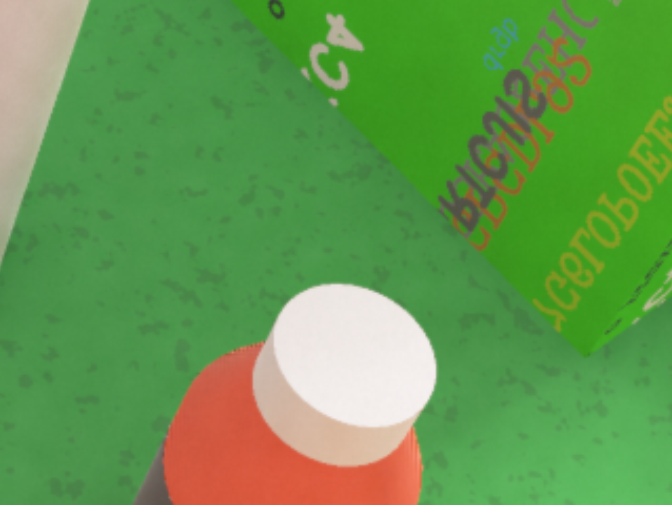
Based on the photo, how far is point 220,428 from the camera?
1.293ft

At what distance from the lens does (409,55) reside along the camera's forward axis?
0.537 m

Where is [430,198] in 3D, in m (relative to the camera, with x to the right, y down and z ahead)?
(0.024, -0.014, 0.554)

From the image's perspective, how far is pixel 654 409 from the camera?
21.19 inches

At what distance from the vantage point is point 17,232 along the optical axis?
1.670 ft

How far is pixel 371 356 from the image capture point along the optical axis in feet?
1.265

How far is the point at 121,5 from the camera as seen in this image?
0.564 m

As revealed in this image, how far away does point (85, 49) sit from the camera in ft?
1.806

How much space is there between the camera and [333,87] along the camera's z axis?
562 millimetres

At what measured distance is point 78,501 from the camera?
1.545ft
